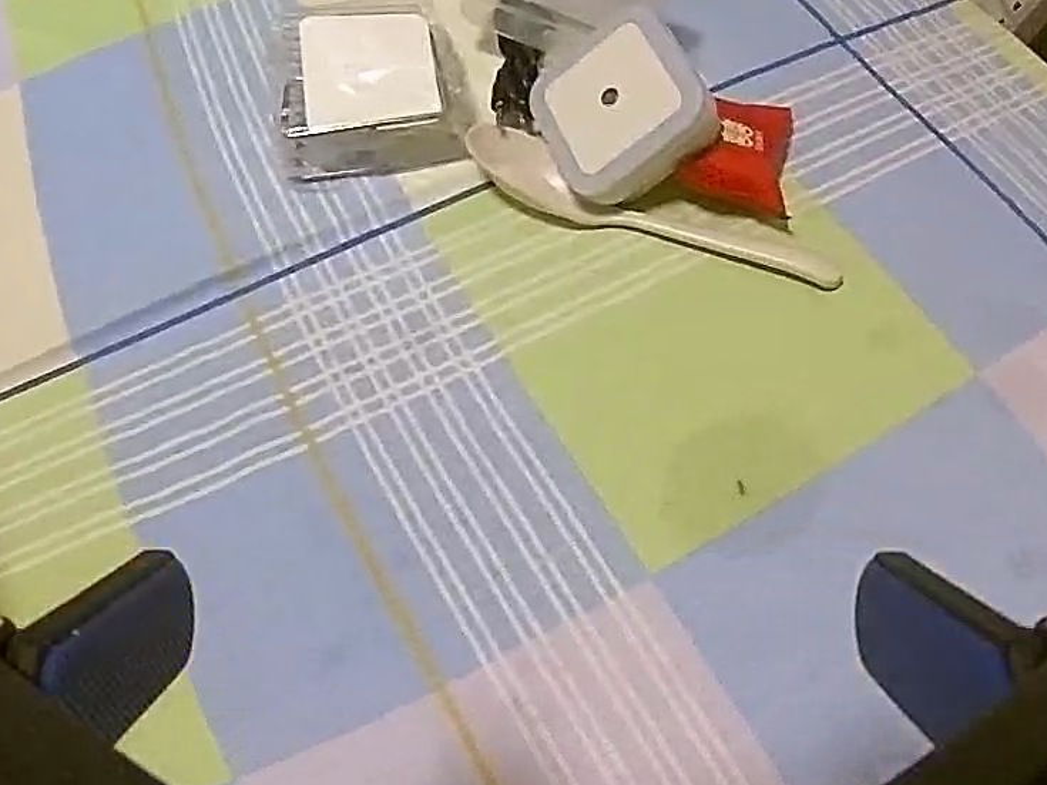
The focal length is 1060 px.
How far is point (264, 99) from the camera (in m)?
0.469
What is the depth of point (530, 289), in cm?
40.8
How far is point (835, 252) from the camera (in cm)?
41.5
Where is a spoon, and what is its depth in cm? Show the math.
Pixel: (516, 157)
Edge pixels: (467, 148), (836, 287)
Apparent span = sqrt((836 - 467)**2 + (287 - 148)**2) = 394 px
Physical span ~ 15.8 cm
Distance from the camera = focal length * physical span / apparent span = 1060 * 15.8 / 394 = 42.5 cm
